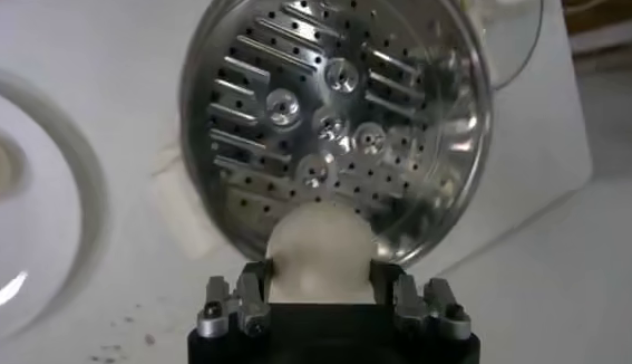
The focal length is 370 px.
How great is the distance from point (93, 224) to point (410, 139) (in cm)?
40.1

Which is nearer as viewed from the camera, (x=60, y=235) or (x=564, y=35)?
(x=60, y=235)

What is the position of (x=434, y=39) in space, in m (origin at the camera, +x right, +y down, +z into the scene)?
(0.118, -0.143, 0.369)

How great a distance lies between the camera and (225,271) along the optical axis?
51.4cm

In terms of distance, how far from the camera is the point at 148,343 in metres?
0.49

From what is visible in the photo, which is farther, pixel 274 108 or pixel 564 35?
pixel 564 35

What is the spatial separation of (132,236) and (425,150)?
1.249 ft

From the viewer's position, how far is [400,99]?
399mm

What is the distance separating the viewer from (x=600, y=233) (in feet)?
2.08

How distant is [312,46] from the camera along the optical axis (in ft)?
1.19

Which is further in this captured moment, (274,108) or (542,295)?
(542,295)

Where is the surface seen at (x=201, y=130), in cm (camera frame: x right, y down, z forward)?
(-10.6, -4.8, 33.4)

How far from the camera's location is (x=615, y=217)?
0.67m

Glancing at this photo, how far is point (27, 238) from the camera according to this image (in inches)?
16.48

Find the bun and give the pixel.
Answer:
[319,247]

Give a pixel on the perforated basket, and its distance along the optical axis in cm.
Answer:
(333, 109), 37.7 cm

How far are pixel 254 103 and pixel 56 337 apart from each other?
397mm

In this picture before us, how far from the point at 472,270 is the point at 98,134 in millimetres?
621

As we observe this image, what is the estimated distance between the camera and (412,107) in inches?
15.94
